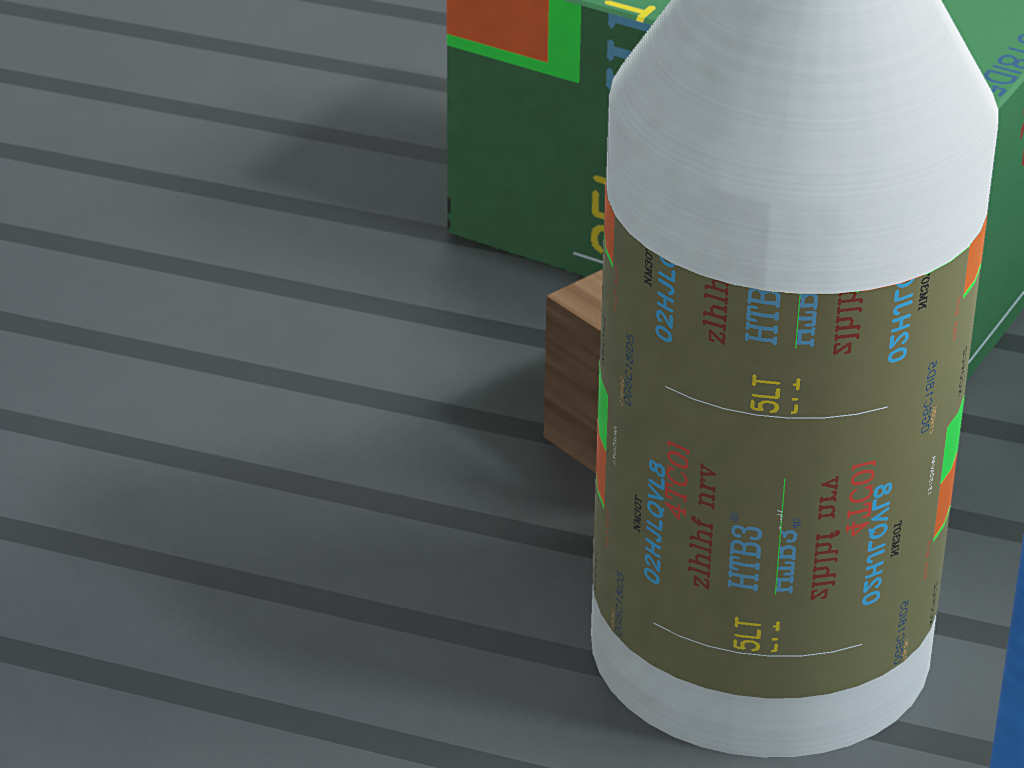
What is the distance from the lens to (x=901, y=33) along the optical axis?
46.4 cm

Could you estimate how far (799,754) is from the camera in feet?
1.75

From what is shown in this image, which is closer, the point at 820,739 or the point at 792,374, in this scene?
the point at 792,374

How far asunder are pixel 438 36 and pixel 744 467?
29.9cm

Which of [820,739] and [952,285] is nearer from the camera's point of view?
[952,285]

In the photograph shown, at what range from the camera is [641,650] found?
0.53 m

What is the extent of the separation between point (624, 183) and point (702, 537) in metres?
0.07

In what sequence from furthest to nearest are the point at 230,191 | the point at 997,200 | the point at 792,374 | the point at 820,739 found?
the point at 230,191, the point at 997,200, the point at 820,739, the point at 792,374

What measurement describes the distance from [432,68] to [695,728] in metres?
0.27

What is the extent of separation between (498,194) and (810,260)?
0.684 ft

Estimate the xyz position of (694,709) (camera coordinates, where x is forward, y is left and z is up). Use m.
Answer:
(0.531, -0.035, -0.062)

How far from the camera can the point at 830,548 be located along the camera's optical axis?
0.51 m

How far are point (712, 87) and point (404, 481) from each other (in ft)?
0.54

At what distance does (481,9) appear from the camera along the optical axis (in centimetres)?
64.2

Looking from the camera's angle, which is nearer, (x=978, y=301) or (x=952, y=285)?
(x=952, y=285)

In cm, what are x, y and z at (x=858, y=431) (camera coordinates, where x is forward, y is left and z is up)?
(49.0, -6.1, -0.8)

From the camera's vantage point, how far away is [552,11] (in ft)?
2.07

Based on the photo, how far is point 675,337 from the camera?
19.17 inches

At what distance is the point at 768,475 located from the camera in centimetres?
49.4

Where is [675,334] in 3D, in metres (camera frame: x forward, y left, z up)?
(0.487, -0.028, 0.009)

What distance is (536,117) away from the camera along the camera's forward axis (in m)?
0.65

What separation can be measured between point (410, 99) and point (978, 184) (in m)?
0.28

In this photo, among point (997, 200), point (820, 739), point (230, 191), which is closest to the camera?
point (820, 739)
